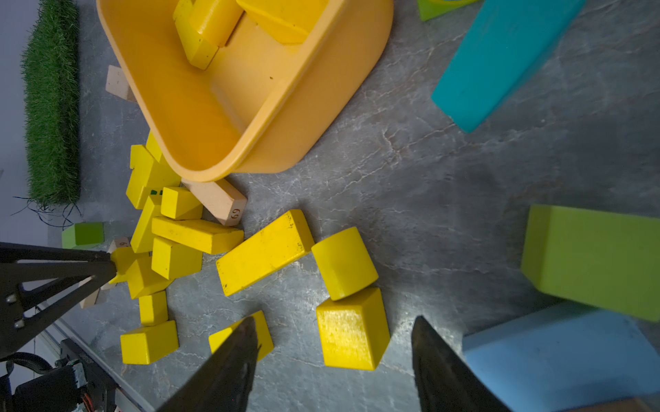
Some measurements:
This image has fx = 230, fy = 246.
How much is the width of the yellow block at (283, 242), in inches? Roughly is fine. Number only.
1
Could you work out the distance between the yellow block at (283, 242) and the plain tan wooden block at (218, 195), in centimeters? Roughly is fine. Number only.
8
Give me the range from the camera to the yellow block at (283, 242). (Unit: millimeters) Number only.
160
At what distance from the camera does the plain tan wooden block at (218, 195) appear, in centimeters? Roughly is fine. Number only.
19
